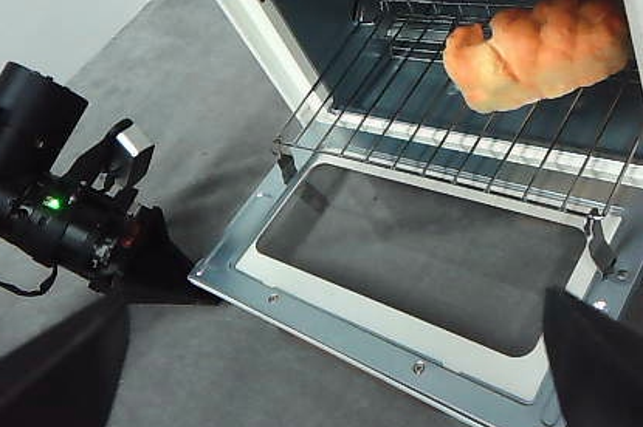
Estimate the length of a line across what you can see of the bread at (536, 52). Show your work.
Physical size ≈ 5.4 cm
Opposite edges: (525, 10), (549, 97)
Apparent size = √((549 − 525)² + (97 − 10)²) = 90 px
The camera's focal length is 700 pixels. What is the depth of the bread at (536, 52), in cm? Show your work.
Depth = focal length × physical size / apparent size = 700 × 5.4 / 90 = 42.0 cm
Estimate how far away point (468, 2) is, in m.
0.522
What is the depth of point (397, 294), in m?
0.477
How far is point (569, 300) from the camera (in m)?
0.113
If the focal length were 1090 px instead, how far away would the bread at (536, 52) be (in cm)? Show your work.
Depth = focal length × physical size / apparent size = 1090 × 5.4 / 90 = 65.4 cm
